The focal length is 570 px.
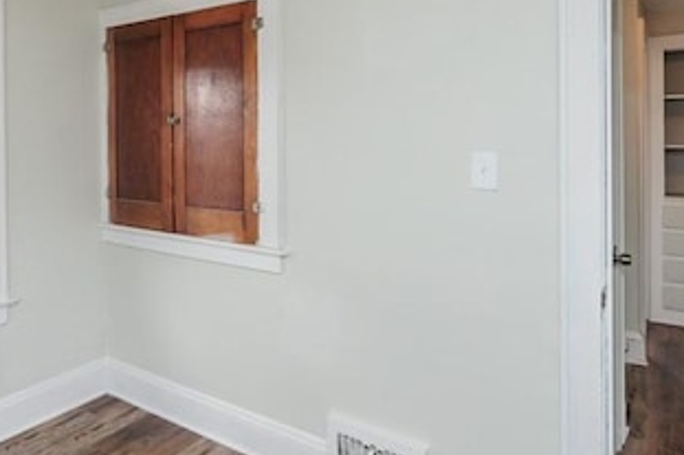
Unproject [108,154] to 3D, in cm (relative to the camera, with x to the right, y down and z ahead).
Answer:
(-127, -39, 287)

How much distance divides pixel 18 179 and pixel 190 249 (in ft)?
2.96

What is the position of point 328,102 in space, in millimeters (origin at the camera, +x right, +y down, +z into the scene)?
(-69, -506, 2289)

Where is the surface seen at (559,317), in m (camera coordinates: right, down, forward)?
(0.64, 0.26, 2.06)

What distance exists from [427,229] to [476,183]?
0.24 m

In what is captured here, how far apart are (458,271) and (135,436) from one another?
5.54 feet

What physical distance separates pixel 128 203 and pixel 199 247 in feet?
1.63

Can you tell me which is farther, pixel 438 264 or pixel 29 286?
pixel 29 286

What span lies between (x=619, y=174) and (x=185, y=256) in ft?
6.27

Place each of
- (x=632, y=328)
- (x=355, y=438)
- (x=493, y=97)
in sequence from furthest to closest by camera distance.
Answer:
(x=632, y=328) → (x=355, y=438) → (x=493, y=97)

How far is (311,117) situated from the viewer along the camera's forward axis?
2331 millimetres

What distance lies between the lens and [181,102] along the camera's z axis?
102 inches

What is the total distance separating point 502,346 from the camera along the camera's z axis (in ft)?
7.08

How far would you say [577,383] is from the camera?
206 centimetres

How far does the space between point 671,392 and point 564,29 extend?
2.62 m

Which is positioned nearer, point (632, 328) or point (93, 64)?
point (93, 64)

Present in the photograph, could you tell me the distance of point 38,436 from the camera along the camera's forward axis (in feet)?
8.47

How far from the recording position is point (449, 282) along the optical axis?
7.19 ft

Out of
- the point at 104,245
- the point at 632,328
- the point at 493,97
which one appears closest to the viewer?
the point at 493,97

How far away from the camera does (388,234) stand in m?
2.27

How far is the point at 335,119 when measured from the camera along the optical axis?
90.0 inches

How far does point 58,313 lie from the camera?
2764 mm

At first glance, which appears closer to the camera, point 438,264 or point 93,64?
point 438,264
